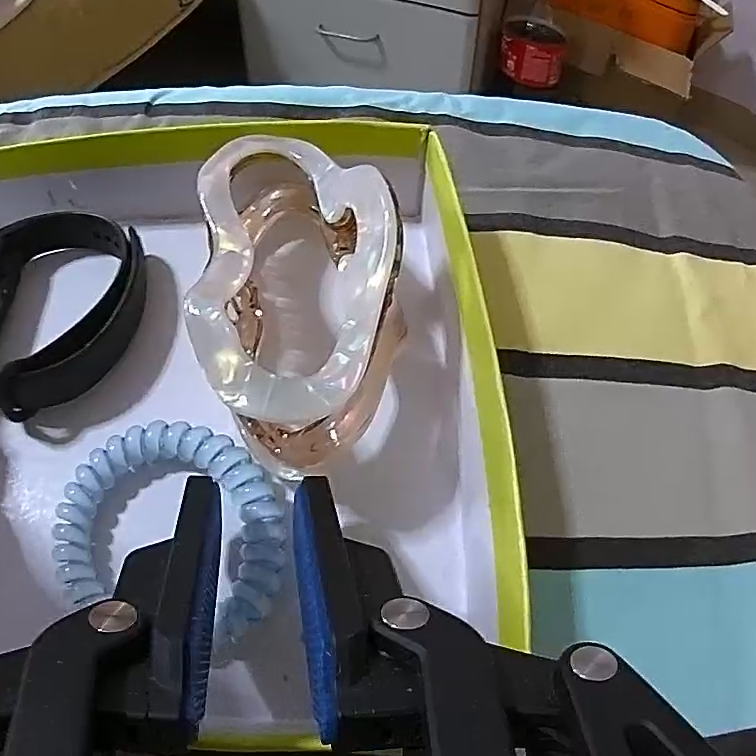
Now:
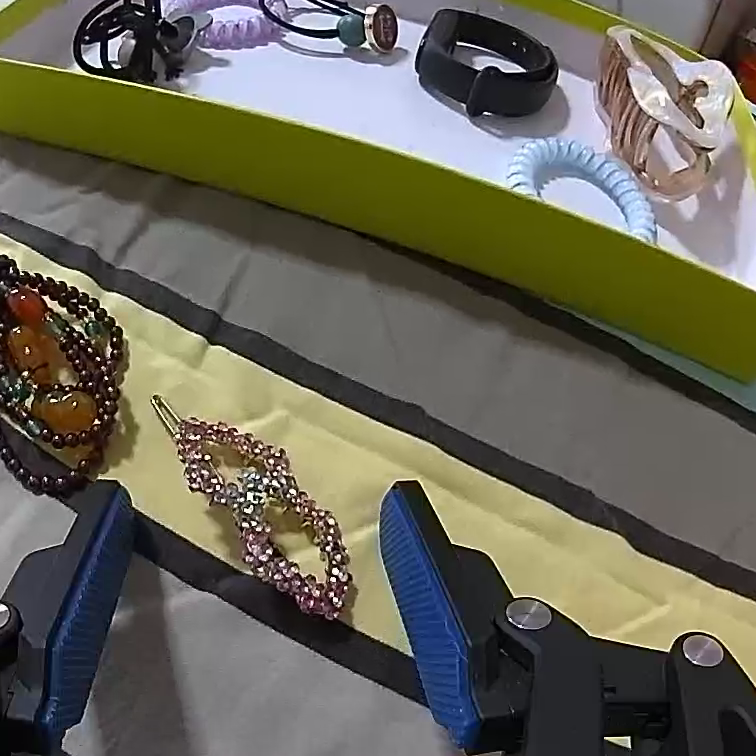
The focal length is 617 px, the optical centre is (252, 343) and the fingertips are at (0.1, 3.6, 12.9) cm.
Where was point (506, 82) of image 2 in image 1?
[39, 364]
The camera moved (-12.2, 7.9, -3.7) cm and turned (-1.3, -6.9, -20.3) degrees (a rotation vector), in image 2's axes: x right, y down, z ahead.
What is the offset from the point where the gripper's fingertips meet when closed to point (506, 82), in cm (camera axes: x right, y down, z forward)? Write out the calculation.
In image 1: (39, 364)
Lens distortion: too large to triangulate
Estimated depth ≈ 18.9 cm
Right of the camera ≈ 8.9 cm
Down from the camera ≈ -9.2 cm
From the fingertips = (right, down, depth) - fingertips = (8.9, -9.2, 18.9) - (0.1, 3.6, 12.9) = (8.8, -12.8, 6.0) cm
Between the fingers? no
